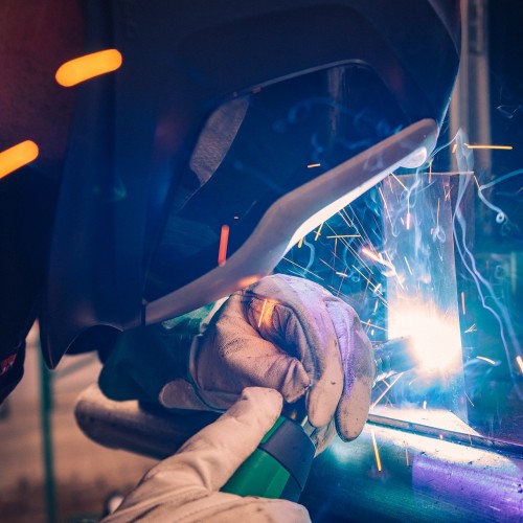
1. Compare the spot at column 185, row 30 with the spot at column 214, row 378: which one is closer to the camera? Answer in a sentence.
The nearer one is the spot at column 185, row 30.
2. Give the depth of the welding torch at pixel column 295, row 440 relative to the camera. No need to be exact. Tell me briefly.
Looks like 46 cm.
3. Is the leather work glove at pixel column 286, row 356 less than 100 cm away from where the picture was taken? Answer yes or no.
yes
4. Please tell me the depth of the spot at column 411, row 127 as seen from the camera. No need to be exact. Tell me briefly.
45 cm from the camera.
5. What's the camera's distance to the spot at column 64, row 120? No need to be exact. Tell me briefly.
Depth: 46 cm.
6. What's the 3D distance the welding torch at pixel column 295, row 440 to the leather work glove at pixel column 286, row 356? No need to be exact. Answer in a sentence.
I get 8 cm.
7. Give the 3D distance separating the spot at column 185, row 30 and the spot at column 411, row 127. No need to be exact. Tell me briefly.
Close to 15 cm.
